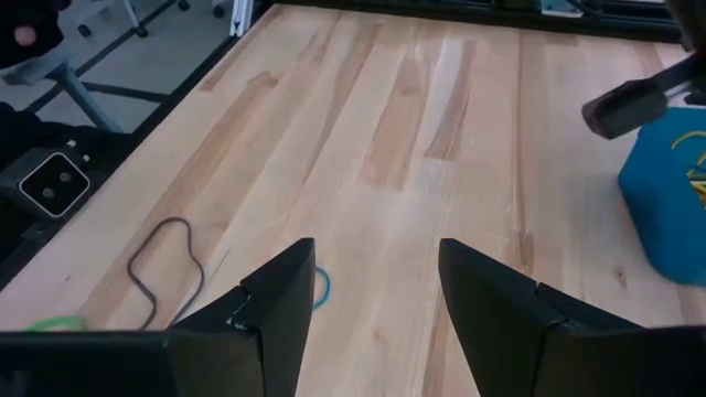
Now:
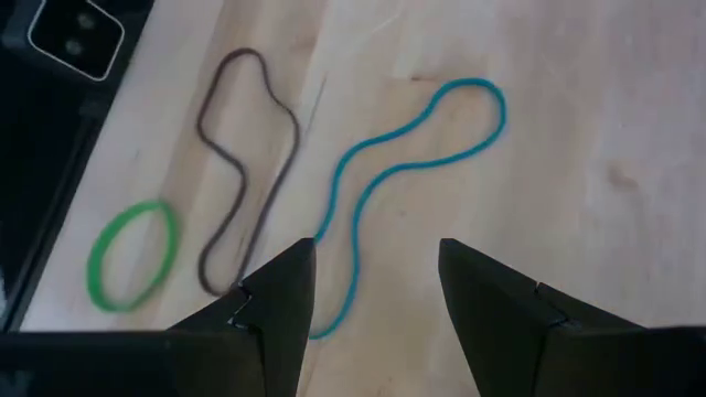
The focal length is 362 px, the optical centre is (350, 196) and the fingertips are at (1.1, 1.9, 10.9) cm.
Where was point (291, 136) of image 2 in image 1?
[198, 283]
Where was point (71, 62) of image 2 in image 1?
[41, 202]
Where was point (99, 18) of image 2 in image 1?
[75, 175]
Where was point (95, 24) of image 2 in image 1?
[70, 179]
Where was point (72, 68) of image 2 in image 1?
[39, 206]
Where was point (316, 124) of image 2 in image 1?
[215, 278]
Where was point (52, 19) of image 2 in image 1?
[43, 174]
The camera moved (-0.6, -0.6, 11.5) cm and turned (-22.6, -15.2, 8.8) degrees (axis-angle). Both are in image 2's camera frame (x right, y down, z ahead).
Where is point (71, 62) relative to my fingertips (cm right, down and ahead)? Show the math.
Match in image 1: (41, 202)
Lens distortion: small
Without the rotation = (41, 202) rotated by (22.6, 15.2, -8.8) degrees = (163, 100)
Parallax in x = 163 - 71 = 92 px
Pixels from centre = 163 - 350 = -187 px
Depth = (focal length * move right - pixels from centre * move ahead) / parallax = (362 * (-0.6) - (-187) * 11.5) / 92 = (-217.2 - (-2150.5)) / 92 = 1933.3 / 92 = 21.0 cm
Right of the camera ~ -16.5 cm
Down from the camera ~ -7.9 cm
Offset = (right, down, depth) - fingertips = (-16.5, -7.9, 21.0) - (1.1, 1.9, 10.9) = (-17.6, -9.8, 10.1) cm
Between the fingers? no
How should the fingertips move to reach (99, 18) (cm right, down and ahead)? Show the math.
Match in image 1: (75, 175)
Lens distortion: small
Without the rotation = (75, 175) rotated by (22.6, 15.2, -8.8) degrees = (179, 70)
Parallax in x = 179 - 99 = 80 px
Pixels from centre = 179 - 350 = -171 px
Depth = (focal length * move right - pixels from centre * move ahead) / parallax = (362 * (-0.6) - (-171) * 11.5) / 80 = (-217.2 - (-1966.5)) / 80 = 1749.3 / 80 = 21.9 cm
Right of the camera ~ -15.4 cm
Down from the camera ~ -11.0 cm
Offset = (right, down, depth) - fingertips = (-15.4, -11.0, 21.9) - (1.1, 1.9, 10.9) = (-16.5, -12.9, 11.0) cm
Between the fingers? no
